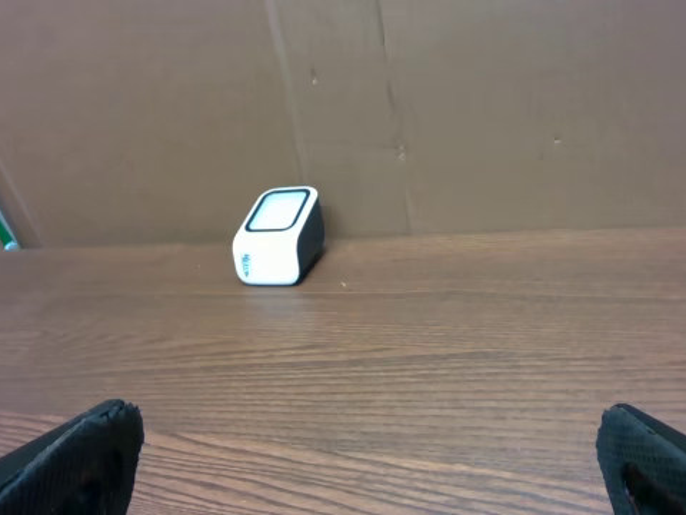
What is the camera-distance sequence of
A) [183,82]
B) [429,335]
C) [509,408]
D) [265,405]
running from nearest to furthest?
[509,408]
[265,405]
[429,335]
[183,82]

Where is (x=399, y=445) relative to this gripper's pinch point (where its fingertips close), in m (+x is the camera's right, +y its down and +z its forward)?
(0.033, 0.098, 0.229)

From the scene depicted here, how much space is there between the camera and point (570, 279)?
1.540 ft

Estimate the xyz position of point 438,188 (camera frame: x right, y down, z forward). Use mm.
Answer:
(128, -93, 613)

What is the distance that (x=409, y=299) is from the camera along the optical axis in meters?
0.497

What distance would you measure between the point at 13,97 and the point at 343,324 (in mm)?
744

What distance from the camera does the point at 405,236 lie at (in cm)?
65.3

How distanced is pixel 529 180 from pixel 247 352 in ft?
1.288

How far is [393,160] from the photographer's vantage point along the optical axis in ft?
2.031

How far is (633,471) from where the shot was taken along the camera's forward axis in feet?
0.263

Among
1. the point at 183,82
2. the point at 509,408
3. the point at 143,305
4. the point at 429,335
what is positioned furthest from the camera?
the point at 183,82

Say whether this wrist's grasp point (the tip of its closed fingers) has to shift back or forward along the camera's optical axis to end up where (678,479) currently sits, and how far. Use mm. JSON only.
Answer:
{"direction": "back", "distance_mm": 26}

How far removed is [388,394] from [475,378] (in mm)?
71

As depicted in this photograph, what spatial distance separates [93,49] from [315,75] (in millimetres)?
361

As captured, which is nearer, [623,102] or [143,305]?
[623,102]

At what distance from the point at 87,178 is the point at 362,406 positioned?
71.7cm

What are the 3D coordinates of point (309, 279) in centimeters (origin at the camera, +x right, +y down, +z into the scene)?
(-4.0, 2.8, 58.6)

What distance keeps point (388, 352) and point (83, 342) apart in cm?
36.1

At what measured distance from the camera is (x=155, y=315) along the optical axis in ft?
1.892

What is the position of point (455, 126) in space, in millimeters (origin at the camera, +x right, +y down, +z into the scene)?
(141, -164, 570)

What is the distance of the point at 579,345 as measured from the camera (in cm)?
37.6

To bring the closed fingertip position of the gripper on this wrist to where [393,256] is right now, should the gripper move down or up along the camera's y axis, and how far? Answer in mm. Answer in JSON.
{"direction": "up", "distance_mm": 35}

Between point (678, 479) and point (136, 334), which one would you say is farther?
point (136, 334)

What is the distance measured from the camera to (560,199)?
563mm

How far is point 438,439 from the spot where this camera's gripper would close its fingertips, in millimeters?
251

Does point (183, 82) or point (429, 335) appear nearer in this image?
point (429, 335)

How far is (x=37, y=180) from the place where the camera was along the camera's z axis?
90.8cm
